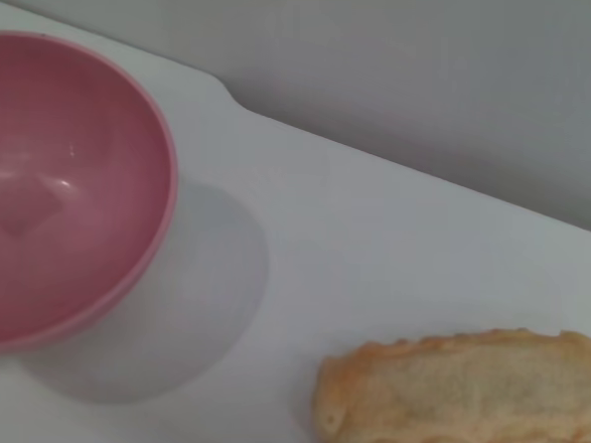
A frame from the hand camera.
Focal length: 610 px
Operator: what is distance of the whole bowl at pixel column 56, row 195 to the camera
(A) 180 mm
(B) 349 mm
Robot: B
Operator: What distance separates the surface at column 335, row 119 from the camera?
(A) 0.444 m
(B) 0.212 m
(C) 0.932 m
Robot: A
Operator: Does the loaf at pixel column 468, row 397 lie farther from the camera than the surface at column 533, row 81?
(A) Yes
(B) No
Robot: B
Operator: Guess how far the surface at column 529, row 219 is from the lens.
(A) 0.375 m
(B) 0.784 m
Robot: A
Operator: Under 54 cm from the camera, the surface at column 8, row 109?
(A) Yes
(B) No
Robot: A
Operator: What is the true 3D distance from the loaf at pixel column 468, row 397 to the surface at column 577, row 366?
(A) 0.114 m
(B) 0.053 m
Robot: B
